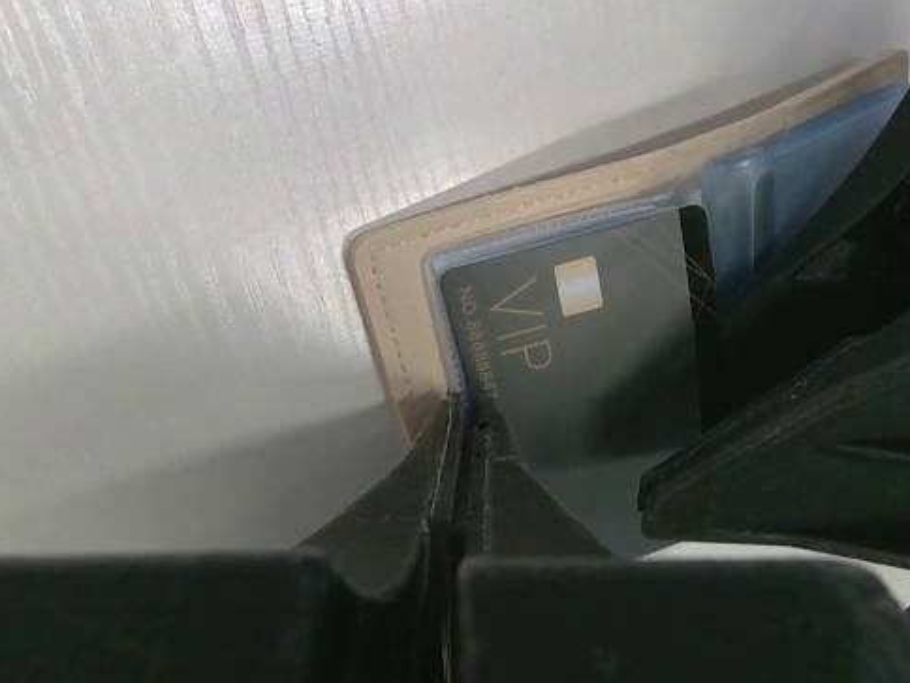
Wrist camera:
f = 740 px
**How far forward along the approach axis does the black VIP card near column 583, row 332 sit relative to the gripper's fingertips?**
Around 0.7 inches forward.

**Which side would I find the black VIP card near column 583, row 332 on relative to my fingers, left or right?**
I'm going with right.

